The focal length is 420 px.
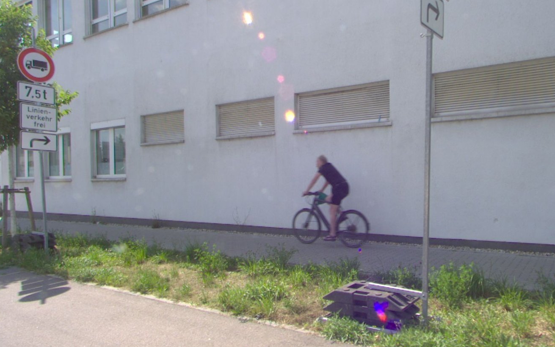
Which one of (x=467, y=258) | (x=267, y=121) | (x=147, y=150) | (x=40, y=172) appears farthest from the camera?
(x=40, y=172)

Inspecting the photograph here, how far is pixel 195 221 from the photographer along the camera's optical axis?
11863mm

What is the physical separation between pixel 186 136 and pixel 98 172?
15.8ft

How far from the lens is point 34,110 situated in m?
7.97

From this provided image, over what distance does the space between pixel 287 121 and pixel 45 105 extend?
15.5 ft

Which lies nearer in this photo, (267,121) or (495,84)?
(495,84)

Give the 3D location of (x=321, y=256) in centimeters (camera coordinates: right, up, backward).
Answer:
(78, -139, -718)

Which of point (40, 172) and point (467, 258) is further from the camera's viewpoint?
point (40, 172)

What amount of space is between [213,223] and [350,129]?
15.4 ft

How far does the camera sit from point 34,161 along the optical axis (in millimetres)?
19834

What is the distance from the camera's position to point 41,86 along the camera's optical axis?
8.11 meters

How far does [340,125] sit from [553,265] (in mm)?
4959

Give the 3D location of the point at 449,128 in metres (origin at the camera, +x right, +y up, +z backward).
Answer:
(3.20, 0.81, -7.42)

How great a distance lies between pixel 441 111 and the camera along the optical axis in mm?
7739

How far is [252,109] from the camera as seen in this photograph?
10728 millimetres

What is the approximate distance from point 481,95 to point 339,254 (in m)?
3.81

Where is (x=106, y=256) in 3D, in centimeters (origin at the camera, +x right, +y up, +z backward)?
(-305, -144, -791)

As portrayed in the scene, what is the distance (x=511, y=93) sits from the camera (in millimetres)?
6964

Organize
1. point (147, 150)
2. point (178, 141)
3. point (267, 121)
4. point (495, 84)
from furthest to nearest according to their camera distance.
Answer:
point (147, 150) > point (178, 141) > point (267, 121) > point (495, 84)

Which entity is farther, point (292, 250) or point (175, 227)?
point (175, 227)

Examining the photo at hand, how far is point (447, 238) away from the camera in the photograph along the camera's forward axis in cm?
744

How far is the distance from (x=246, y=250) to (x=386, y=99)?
4.07 meters

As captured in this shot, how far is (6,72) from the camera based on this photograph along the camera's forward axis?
9273 millimetres
